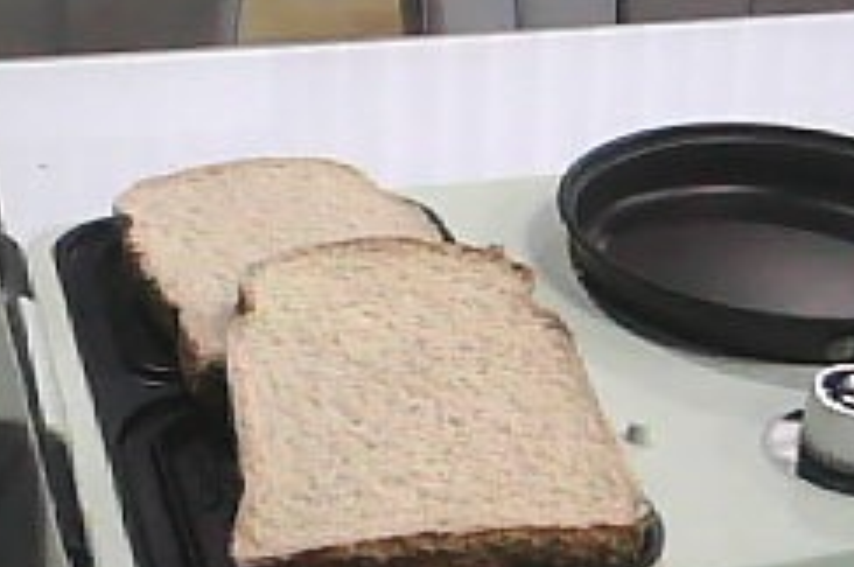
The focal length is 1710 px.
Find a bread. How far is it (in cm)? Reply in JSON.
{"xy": [425, 439], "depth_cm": 46.6}
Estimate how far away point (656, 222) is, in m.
0.658
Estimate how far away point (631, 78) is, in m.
0.963
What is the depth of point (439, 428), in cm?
47.2
